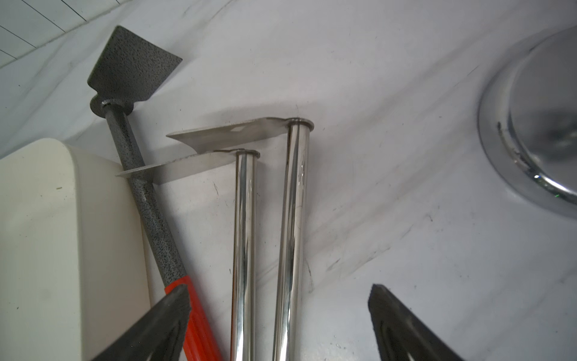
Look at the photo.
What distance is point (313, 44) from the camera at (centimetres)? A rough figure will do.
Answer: Approximately 24 cm
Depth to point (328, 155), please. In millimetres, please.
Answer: Approximately 211 mm
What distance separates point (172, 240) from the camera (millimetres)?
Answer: Approximately 220 mm
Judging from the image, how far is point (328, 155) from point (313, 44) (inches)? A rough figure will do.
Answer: Approximately 5 in
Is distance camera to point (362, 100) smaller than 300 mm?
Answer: Yes
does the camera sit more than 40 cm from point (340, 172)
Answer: No
